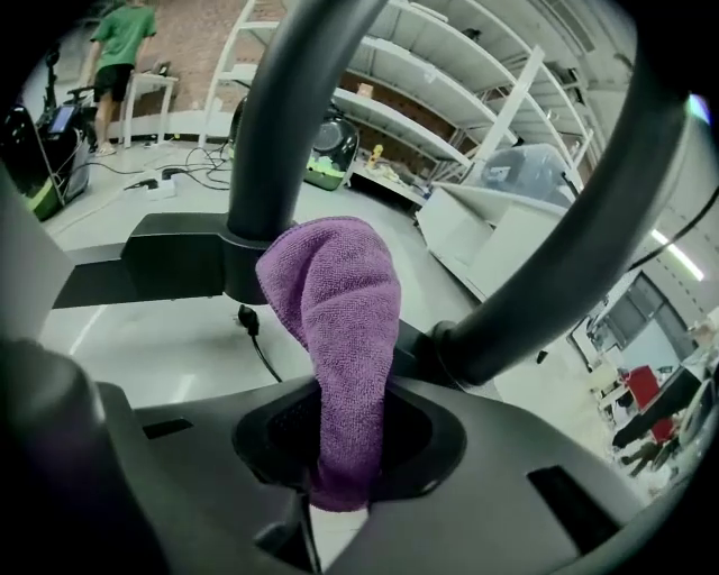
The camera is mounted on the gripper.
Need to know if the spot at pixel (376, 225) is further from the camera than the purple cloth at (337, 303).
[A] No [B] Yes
B
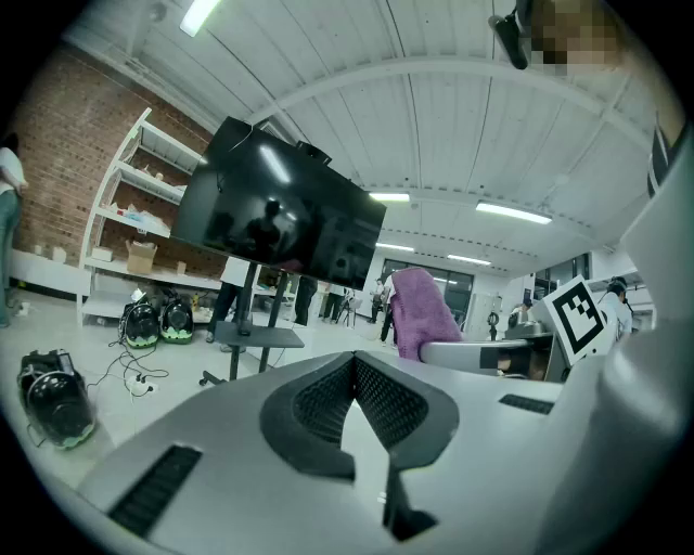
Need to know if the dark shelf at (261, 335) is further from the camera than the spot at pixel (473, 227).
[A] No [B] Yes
A
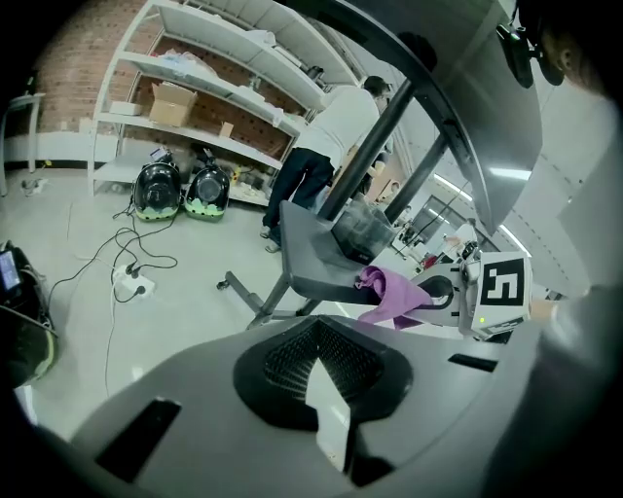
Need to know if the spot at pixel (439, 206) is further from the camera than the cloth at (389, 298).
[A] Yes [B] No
A
